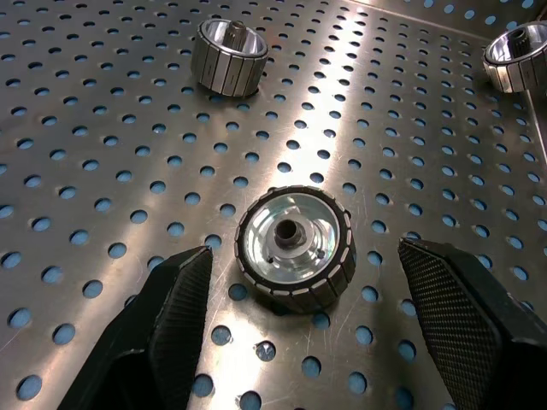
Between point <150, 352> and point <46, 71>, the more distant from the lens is point <46, 71>.
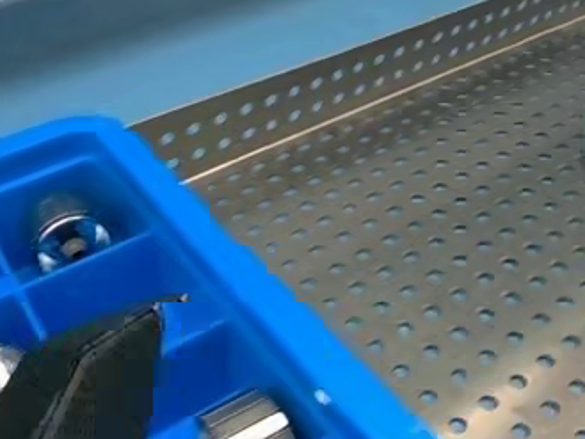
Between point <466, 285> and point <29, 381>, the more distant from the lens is point <466, 285>.
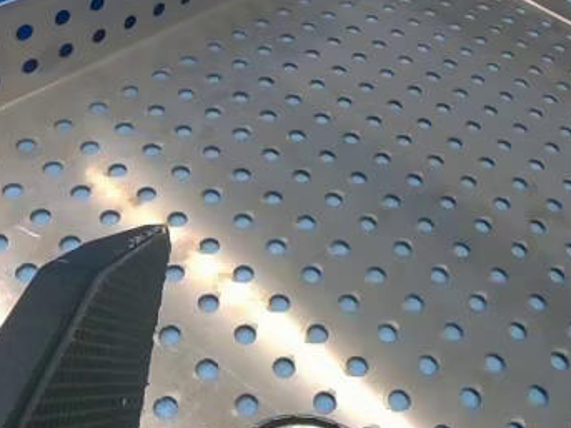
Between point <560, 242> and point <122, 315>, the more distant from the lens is point <560, 242>.
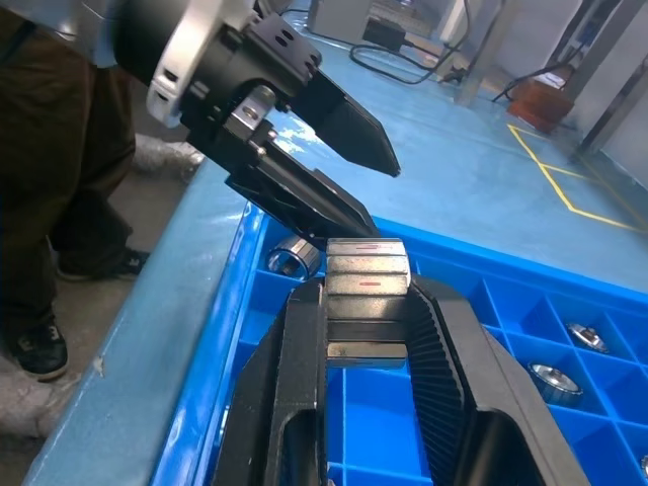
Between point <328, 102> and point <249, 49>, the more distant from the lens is point <328, 102>.
